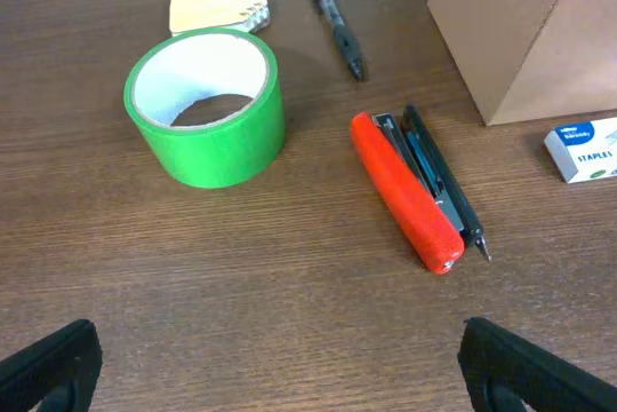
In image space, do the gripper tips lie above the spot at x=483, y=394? yes
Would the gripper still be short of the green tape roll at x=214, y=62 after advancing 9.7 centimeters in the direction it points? yes
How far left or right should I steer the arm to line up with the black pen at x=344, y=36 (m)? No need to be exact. right 0.04 meters
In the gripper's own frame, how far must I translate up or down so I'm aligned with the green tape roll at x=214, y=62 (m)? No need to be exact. up 0.05 meters
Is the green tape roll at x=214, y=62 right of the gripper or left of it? left
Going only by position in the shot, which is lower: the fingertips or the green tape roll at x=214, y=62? the fingertips
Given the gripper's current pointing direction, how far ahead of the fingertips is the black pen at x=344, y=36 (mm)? 240 millimeters
